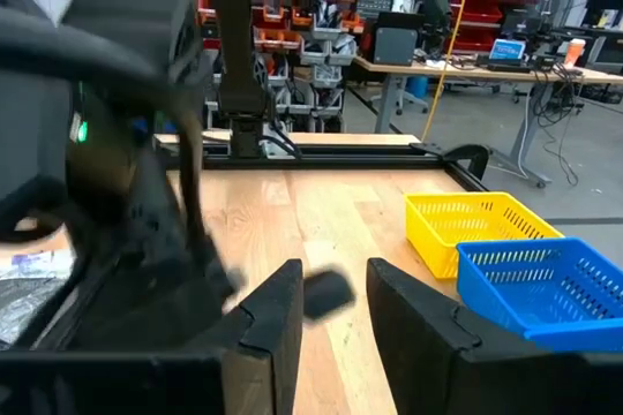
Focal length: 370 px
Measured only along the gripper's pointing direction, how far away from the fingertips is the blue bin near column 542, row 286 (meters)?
0.262 m forward.
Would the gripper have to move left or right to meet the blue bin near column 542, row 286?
Right!
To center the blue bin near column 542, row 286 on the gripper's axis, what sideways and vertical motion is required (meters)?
0.264 m right and 0.170 m down.
